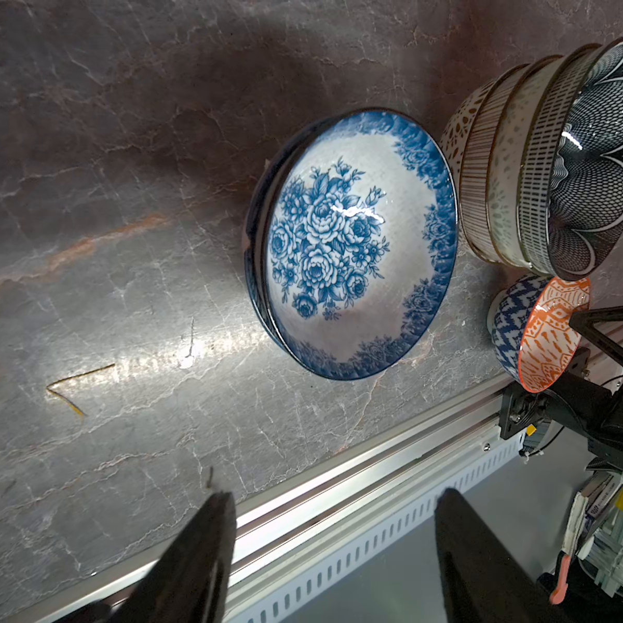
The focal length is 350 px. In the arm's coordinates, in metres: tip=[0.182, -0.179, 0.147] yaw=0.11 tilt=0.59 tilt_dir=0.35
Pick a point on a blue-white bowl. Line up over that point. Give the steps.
Blue-white bowl: pixel (352, 243)
Spot straight below the gripper: (204, 333)
Gap right in the picture: about 0.085 m
Gap up in the picture: about 0.045 m
Picture right, in the arm's axes = (cos(yaw), sin(yaw)) = (cos(0.11), sin(0.11)) = (0.994, 0.110)
Picture up, in the arm's axes = (-sin(yaw), cos(yaw)) = (-0.110, 0.994)
Move = gap right * picture right + gap up * picture up = 0.085 * (0.994, 0.110) + 0.045 * (-0.110, 0.994) = (0.080, 0.054) m
Goal = tip + move = (0.182, -0.179) + (0.080, 0.054) = (0.262, -0.125) m
Distance to move = sqrt(0.080^2 + 0.054^2) = 0.097 m
Already lined up (within 0.02 m)? 0.097 >= 0.02, so no
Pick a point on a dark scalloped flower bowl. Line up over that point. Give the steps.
Dark scalloped flower bowl: pixel (595, 161)
Spot straight below the gripper: (204, 333)
Gap right in the picture: about 0.238 m
Gap up in the picture: about 0.089 m
Picture right, in the arm's axes = (cos(yaw), sin(yaw)) = (cos(0.11), sin(0.11)) = (0.994, 0.110)
Picture up, in the arm's axes = (-sin(yaw), cos(yaw)) = (-0.110, 0.994)
Move = gap right * picture right + gap up * picture up = 0.238 * (0.994, 0.110) + 0.089 * (-0.110, 0.994) = (0.227, 0.115) m
Goal = tip + move = (0.182, -0.179) + (0.227, 0.115) = (0.409, -0.064) m
Distance to move = sqrt(0.227^2 + 0.115^2) = 0.254 m
Already lined up (within 0.02 m)? 0.254 >= 0.02, so no
